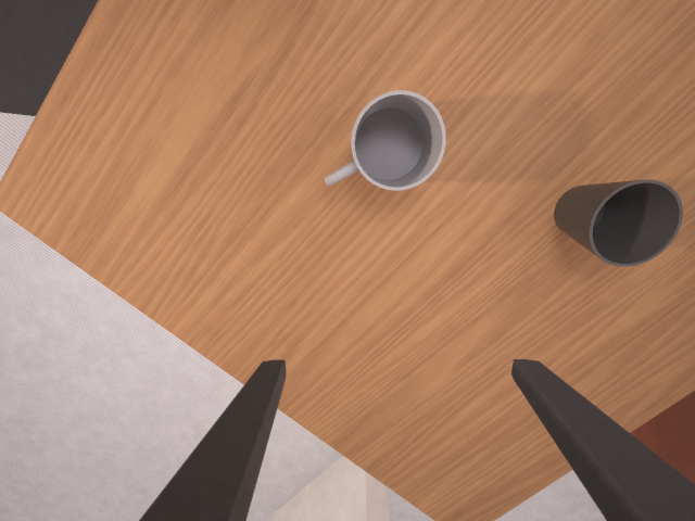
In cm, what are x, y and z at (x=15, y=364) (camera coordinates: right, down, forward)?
(-139.5, 43.6, 139.2)

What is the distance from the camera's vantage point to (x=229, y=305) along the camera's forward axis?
44.2 cm

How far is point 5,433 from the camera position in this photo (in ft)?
4.961

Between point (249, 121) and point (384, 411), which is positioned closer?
point (249, 121)

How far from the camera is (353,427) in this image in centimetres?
50.0

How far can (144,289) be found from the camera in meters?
0.437

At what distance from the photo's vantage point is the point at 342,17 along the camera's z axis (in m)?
0.337

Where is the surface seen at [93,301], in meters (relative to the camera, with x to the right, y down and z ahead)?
(-0.989, 0.159, 1.290)

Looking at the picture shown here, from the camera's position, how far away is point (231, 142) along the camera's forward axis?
0.378 m

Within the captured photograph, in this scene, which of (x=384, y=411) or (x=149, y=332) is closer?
(x=384, y=411)

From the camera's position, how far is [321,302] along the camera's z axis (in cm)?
43.7

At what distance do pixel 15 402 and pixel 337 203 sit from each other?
1.920 m

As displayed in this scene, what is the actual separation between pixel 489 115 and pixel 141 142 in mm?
392

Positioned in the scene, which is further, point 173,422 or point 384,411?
point 173,422

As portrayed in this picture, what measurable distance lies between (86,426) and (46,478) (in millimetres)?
426

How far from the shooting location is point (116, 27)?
1.132 ft

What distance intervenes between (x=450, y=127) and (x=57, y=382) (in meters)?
1.841
